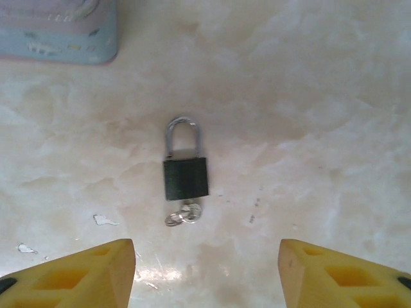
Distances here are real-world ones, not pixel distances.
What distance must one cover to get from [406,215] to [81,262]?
0.283m

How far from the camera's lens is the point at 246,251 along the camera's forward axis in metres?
0.205

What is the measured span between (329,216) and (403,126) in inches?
4.38

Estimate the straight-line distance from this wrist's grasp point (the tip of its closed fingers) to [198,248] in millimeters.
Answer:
109

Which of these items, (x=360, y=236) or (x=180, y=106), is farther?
(x=360, y=236)

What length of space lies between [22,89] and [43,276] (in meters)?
0.146

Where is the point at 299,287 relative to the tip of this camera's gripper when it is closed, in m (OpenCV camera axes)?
(0.028, 0.004, -0.017)

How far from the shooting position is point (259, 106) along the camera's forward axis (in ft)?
0.656

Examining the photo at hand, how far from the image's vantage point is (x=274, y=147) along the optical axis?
20.5 centimetres

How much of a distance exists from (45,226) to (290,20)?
9.44 inches

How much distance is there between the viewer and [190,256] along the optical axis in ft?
0.639

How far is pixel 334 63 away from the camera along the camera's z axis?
0.212 meters

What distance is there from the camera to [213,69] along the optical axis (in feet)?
0.624

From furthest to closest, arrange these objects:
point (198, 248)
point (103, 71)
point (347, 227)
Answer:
point (347, 227), point (198, 248), point (103, 71)

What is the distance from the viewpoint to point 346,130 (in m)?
0.219

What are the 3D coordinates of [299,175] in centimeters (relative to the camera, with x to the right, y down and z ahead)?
(7.9, 1.6, 21.1)

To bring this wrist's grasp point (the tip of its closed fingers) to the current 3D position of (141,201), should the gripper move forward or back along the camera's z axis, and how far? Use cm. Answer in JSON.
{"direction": "forward", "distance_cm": 9.1}

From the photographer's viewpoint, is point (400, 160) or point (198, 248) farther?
point (400, 160)

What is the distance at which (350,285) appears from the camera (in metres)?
0.072

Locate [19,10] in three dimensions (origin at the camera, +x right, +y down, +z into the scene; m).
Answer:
(-0.080, -0.063, 0.108)

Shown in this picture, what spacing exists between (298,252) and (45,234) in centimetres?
17.0

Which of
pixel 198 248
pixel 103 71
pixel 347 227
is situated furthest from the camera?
pixel 347 227

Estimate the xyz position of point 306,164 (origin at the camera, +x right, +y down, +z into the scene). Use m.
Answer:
(0.085, 0.007, 0.212)

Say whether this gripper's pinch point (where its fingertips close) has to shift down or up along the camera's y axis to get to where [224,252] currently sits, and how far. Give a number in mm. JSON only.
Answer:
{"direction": "down", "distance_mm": 41}

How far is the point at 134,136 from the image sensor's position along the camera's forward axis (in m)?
0.181

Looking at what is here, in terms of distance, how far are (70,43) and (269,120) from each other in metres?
0.145

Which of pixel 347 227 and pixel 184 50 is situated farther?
pixel 347 227
